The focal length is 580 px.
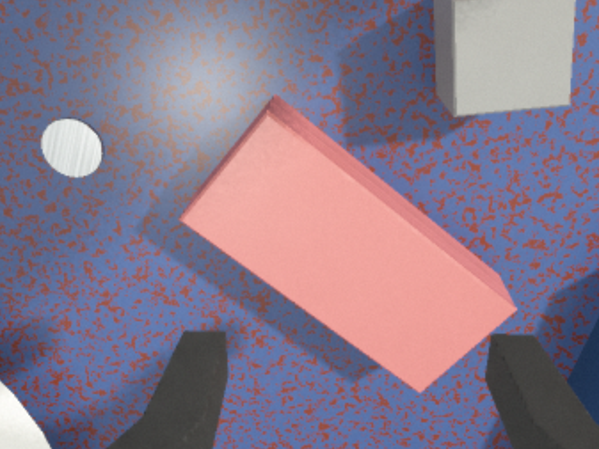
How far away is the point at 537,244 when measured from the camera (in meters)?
0.21

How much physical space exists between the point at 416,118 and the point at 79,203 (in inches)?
5.08

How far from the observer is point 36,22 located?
19.1cm

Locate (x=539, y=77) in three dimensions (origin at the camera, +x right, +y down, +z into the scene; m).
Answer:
(0.067, -0.041, 0.158)

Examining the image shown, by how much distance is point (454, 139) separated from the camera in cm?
20.0

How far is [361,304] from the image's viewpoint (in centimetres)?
20.0

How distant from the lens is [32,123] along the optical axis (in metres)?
0.21

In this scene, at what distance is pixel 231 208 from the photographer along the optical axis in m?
0.19

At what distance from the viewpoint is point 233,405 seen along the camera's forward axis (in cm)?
25.6

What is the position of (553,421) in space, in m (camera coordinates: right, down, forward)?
(0.047, 0.036, 0.108)

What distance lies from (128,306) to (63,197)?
5.1cm

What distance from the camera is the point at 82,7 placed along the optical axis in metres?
0.19
